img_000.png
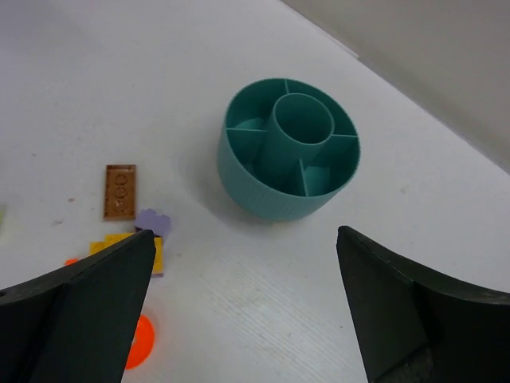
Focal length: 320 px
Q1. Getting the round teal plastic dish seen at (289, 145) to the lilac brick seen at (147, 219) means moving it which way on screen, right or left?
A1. Left

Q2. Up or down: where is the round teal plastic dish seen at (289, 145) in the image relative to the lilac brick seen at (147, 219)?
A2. Up

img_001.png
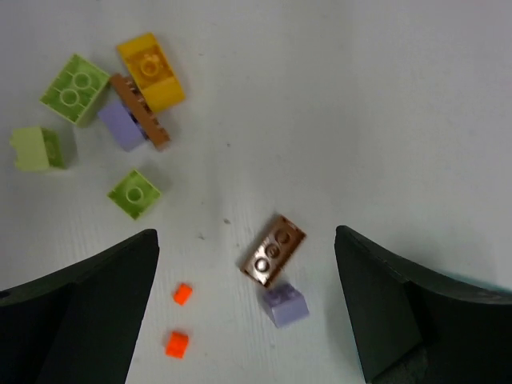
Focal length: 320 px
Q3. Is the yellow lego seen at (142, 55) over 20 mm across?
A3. Yep

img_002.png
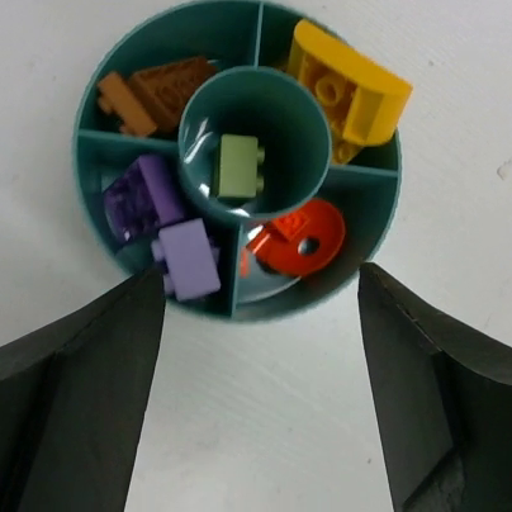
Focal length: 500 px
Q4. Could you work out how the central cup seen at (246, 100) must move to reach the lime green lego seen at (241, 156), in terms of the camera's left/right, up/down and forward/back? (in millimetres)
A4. Left by 4 mm, down by 23 mm, forward by 28 mm

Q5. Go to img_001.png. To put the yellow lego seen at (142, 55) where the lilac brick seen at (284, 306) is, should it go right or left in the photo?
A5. Right

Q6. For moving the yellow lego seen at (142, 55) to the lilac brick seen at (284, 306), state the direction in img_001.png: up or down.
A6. Down

